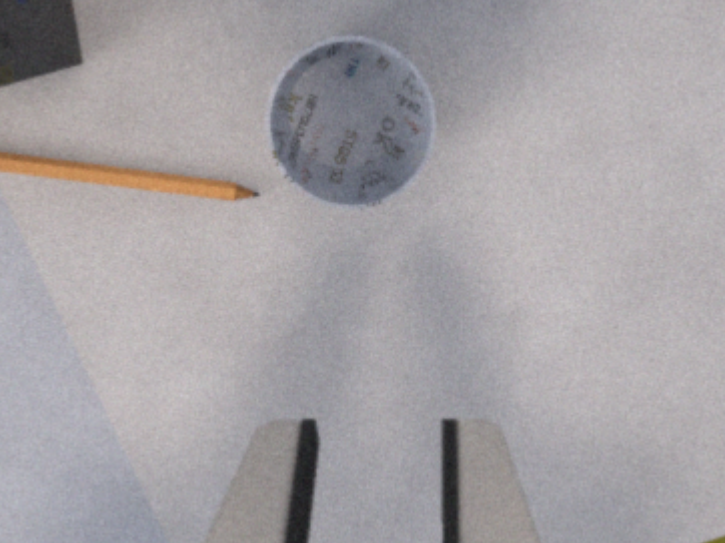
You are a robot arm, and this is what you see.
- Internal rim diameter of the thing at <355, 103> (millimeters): 54 mm
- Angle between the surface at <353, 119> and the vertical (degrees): 90°
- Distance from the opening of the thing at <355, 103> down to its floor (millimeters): 36 mm
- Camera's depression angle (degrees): 72°
